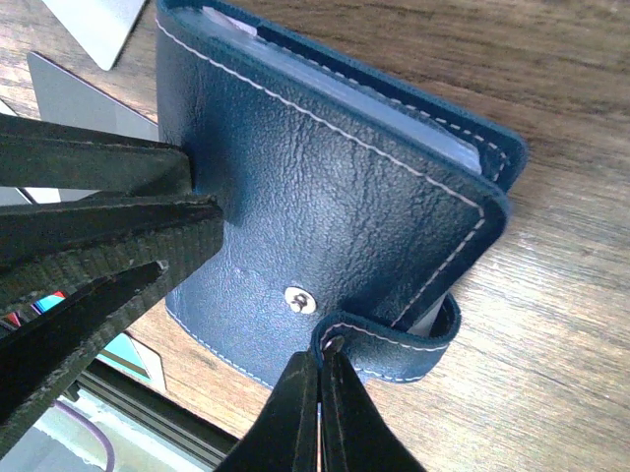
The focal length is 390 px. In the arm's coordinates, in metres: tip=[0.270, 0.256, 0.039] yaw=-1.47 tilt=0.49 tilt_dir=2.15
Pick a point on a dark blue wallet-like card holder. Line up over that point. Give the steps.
Dark blue wallet-like card holder: pixel (359, 187)
Spot straight below the gripper: (359, 298)
Gap right in the picture ≈ 0.005 m
Gap up in the picture ≈ 0.051 m
Picture right, in the arm's axes = (cos(yaw), sin(yaw)) = (cos(-1.47), sin(-1.47)) = (0.101, -0.995)
Picture up, in the arm's axes = (-sin(yaw), cos(yaw)) = (0.995, 0.101)
Move = gap right * picture right + gap up * picture up = 0.005 * (0.101, -0.995) + 0.051 * (0.995, 0.101) = (0.051, 0.000) m
New position = tip + move = (0.270, 0.256) + (0.051, 0.000) = (0.321, 0.256) m
Length of the move = sqrt(0.051^2 + 0.000^2) = 0.051 m
Lined up before moving (within 0.02 m)? 0.051 >= 0.02, so no
